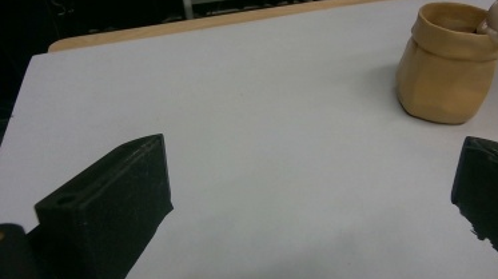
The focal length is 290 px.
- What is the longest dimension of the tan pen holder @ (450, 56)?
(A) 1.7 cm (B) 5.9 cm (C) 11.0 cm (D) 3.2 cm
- (C) 11.0 cm
